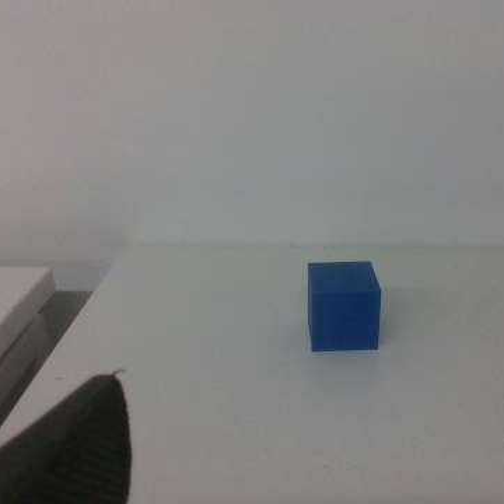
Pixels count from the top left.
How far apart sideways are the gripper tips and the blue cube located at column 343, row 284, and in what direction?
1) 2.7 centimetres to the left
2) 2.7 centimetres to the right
2) 2.7 centimetres to the right
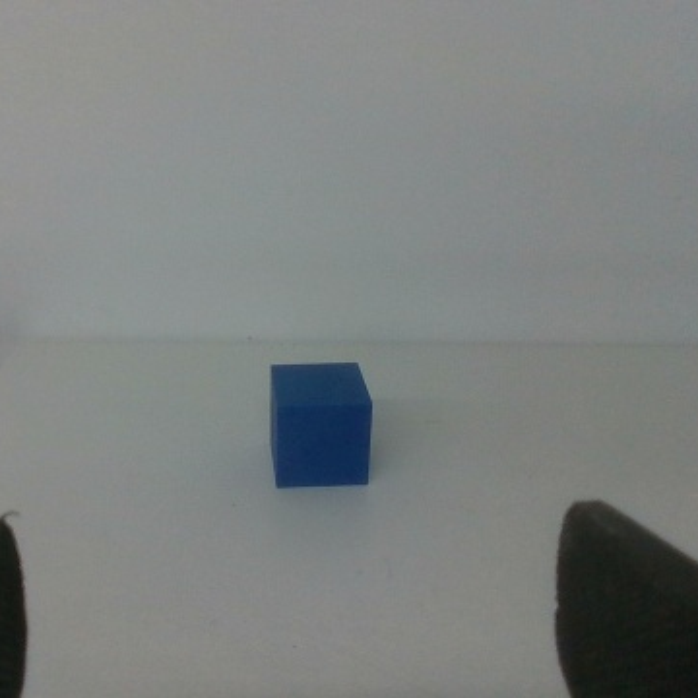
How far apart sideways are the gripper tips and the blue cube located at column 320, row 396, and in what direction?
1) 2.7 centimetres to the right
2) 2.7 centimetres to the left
1) 2.7 centimetres to the right
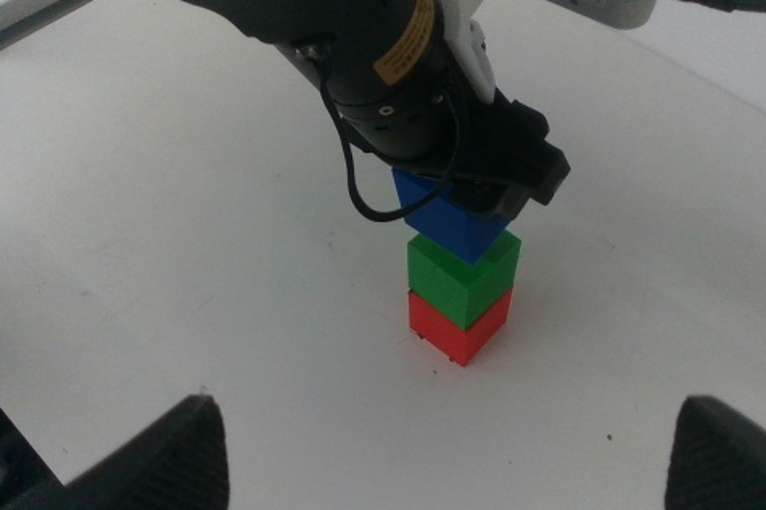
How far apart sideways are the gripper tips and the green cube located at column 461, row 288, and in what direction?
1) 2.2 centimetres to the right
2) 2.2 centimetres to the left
1) 2.2 centimetres to the right
